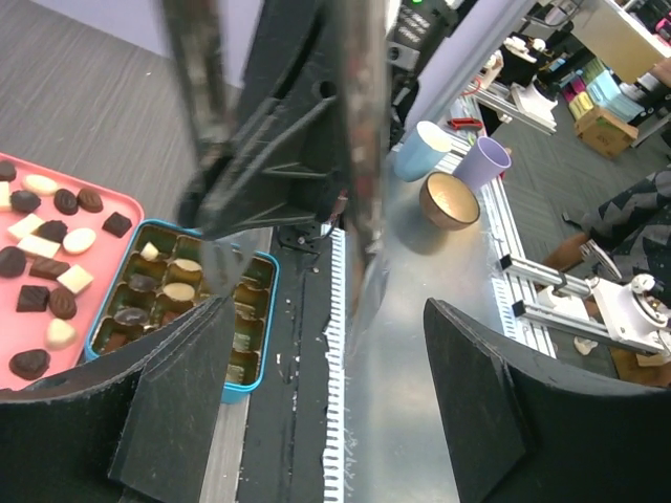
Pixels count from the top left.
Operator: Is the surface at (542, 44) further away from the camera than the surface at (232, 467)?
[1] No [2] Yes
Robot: 2
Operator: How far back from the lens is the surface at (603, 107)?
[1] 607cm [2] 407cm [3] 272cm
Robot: 2
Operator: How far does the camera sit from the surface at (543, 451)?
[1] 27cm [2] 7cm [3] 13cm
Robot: 2
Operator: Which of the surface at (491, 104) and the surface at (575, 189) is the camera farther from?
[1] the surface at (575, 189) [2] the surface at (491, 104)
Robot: 1
